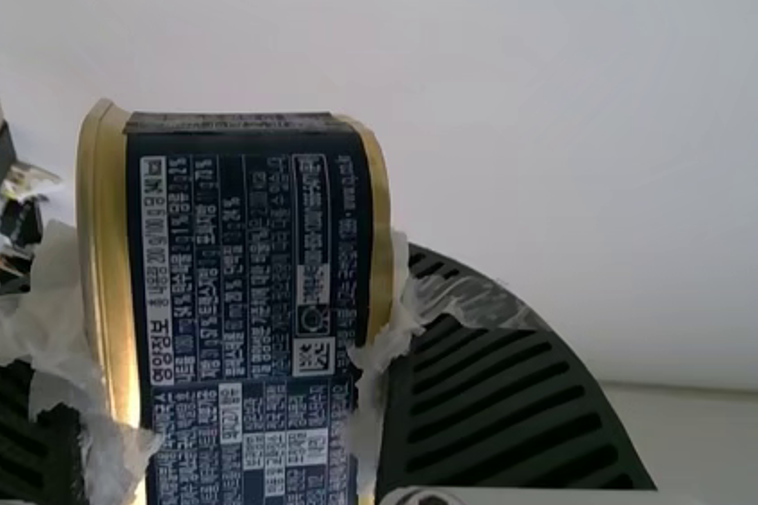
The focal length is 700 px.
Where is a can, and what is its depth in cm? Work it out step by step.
Position in the image: (235, 235)
Endpoints: (99, 361), (347, 347)
Size in the image = sqrt((347 - 99)^2 + (361 - 347)^2) = 248 px
Actual size ≈ 3.7 cm
Depth = focal length * actual size / size in the image = 700 * 3.7 / 248 = 10.4 cm
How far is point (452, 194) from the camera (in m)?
1.011
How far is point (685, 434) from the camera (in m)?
1.442
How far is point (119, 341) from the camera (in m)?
0.100
